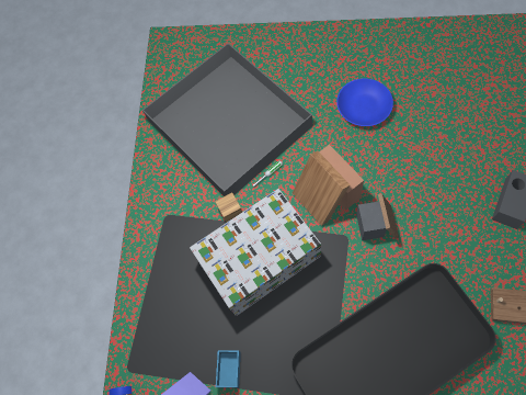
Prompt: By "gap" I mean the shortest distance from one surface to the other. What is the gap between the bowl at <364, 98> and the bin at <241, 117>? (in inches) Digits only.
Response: 3

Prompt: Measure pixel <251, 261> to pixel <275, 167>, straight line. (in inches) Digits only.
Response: 11

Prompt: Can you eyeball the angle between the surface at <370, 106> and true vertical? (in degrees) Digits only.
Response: 90

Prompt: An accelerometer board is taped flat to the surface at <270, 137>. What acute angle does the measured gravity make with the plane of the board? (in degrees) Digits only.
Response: 90

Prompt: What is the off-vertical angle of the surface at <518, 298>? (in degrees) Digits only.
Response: 90

